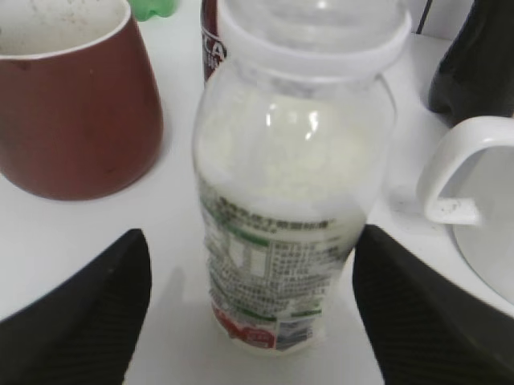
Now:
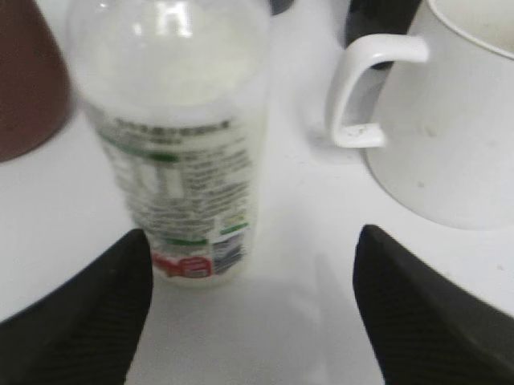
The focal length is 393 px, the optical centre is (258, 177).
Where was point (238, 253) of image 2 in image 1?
[304, 334]
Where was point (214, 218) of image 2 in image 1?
[289, 301]
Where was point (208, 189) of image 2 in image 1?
[290, 275]
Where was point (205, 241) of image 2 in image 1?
[273, 319]
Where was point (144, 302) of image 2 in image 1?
on the gripper
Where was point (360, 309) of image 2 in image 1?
on the gripper
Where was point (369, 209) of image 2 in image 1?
hidden
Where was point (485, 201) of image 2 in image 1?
out of view
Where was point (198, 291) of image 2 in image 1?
[257, 361]
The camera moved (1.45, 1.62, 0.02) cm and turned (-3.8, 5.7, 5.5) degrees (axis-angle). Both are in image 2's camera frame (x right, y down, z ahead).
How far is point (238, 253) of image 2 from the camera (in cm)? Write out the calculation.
In image 1: (304, 334)
Lens distortion: small
Corrected for the turn = (304, 334) rotated by (3.8, -5.7, -5.5) degrees = (277, 300)
Parallax in y = 300 - 253 = 47 px
Pixels from centre = 300 - 177 = 123 px
Depth = (focal length × move down - pixels from centre × move ahead) / parallax = (393 × 1.62 - 123 × 0.02) / 47 = (636.66 - 2.46) / 47 = 634.2 / 47 = 13.5 cm
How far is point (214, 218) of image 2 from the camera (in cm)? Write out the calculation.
In image 1: (289, 301)
Lens distortion: small
Corrected for the turn = (289, 301) rotated by (3.8, -5.7, -5.5) degrees = (260, 271)
Parallax in y = 271 - 218 = 53 px
Pixels from centre = 271 - 177 = 94 px
Depth = (focal length × move down - pixels from centre × move ahead) / parallax = (393 × 1.62 - 94 × 0.02) / 53 = (636.66 - 1.88) / 53 = 634.78 / 53 = 12.0 cm
